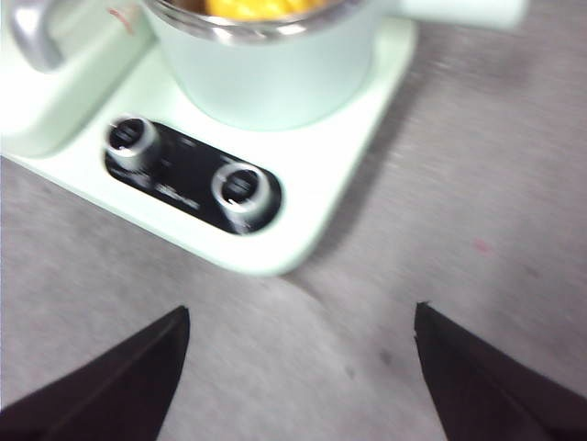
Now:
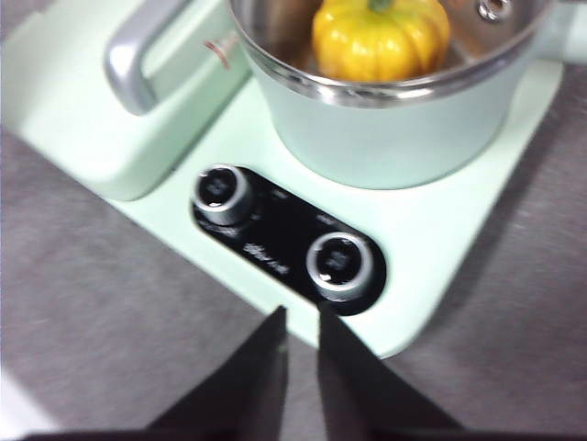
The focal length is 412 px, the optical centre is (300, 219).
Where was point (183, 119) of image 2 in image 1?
[90, 78]
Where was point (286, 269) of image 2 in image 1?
[195, 204]
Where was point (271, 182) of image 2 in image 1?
[178, 131]
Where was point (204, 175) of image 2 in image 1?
[115, 125]
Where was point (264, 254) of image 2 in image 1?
[175, 193]
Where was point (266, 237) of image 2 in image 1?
[176, 179]
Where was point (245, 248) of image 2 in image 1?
[157, 188]
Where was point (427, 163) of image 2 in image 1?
[309, 105]
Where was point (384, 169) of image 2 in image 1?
[275, 111]
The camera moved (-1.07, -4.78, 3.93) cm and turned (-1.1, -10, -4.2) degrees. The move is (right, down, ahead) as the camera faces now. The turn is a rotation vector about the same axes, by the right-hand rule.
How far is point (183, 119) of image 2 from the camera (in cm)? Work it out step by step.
Same point in image 1: (90, 78)
Lens distortion: small
Without the rotation = (90, 78) rotated by (1.1, 10, 4.2) degrees = (183, 67)
Disparity in y = 67 - 119 = -52 px
Pixels from centre = 67 - 219 = -152 px
Depth = (focal length · move down - pixels from centre · move ahead) / disparity = (412 · (-4.78) - (-152) · 3.93) / (-52) = (-1969.36 - (-597.36)) / (-52) = -1372 / (-52) = 26.4 cm
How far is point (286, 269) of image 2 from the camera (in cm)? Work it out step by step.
Same point in image 1: (195, 204)
Lens distortion: small
Without the rotation = (195, 204) rotated by (1.1, 10, 4.2) degrees = (271, 192)
Disparity in y = 192 - 269 = -77 px
Pixels from centre = 192 - 219 = -27 px
Depth = (focal length · move down - pixels from centre · move ahead) / disparity = (412 · (-4.78) - (-27) · 3.93) / (-77) = (-1969.36 - (-106.11)) / (-77) = -1863.25 / (-77) = 24.2 cm
